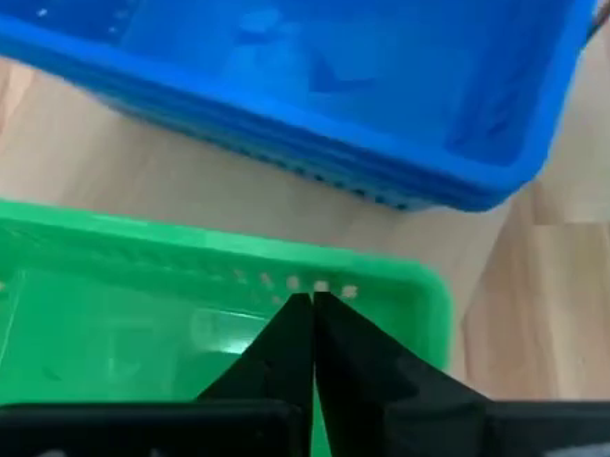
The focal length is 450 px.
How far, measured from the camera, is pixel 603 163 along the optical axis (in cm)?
20.2

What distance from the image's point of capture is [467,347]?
0.187 m

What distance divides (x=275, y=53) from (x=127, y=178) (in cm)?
7.7

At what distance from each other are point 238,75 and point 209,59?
0.044ft

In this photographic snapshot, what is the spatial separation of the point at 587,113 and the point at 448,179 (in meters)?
0.157

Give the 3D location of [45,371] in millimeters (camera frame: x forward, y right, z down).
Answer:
(155, -95, 52)

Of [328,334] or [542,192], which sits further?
[542,192]

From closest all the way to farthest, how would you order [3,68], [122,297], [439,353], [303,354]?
[303,354] < [439,353] < [122,297] < [3,68]

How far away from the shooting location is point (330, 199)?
170mm

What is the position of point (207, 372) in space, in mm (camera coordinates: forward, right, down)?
(153, -34, 50)

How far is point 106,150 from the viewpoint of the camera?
18.1cm

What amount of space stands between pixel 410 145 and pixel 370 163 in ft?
0.035

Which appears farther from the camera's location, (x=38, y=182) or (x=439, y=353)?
(x=38, y=182)

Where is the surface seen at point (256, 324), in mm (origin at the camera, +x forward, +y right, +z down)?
(156, -17, 34)

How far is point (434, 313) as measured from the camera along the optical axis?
9.9cm

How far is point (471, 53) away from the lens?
0.160 m

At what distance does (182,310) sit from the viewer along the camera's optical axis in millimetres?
158

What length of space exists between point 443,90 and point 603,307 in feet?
0.359

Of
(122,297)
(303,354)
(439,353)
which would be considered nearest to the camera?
(303,354)

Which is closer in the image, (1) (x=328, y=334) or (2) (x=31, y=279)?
(1) (x=328, y=334)

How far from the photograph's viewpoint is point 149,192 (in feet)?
0.576

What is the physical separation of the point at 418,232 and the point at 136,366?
111 mm

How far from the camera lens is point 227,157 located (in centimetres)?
17.6
